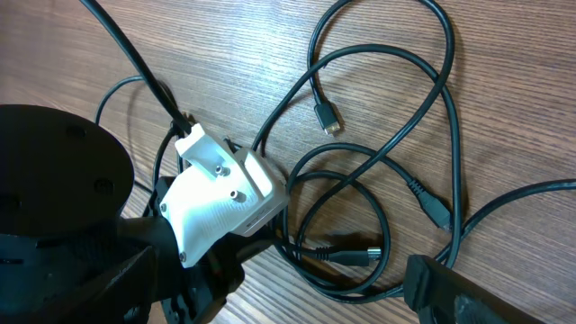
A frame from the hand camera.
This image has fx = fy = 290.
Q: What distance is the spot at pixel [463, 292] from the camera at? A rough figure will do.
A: 7 centimeters
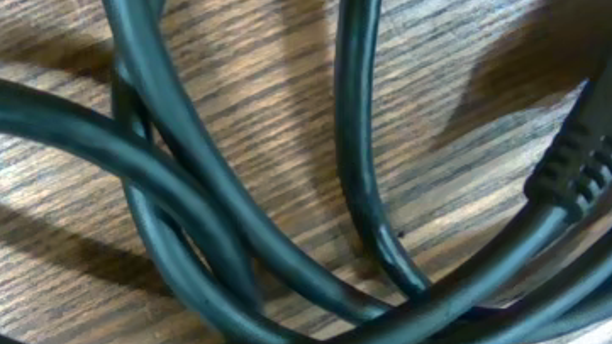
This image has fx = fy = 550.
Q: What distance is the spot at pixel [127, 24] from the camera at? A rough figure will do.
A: 6 centimeters
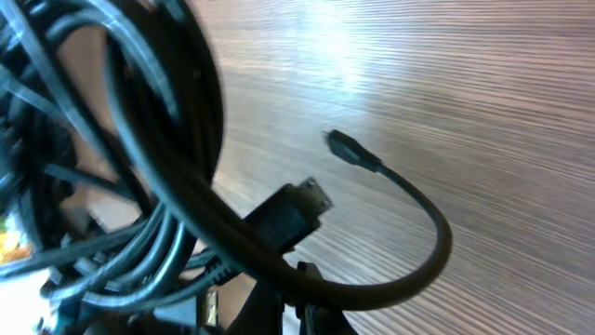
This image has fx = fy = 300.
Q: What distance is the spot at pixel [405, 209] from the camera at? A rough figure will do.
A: 25 centimeters
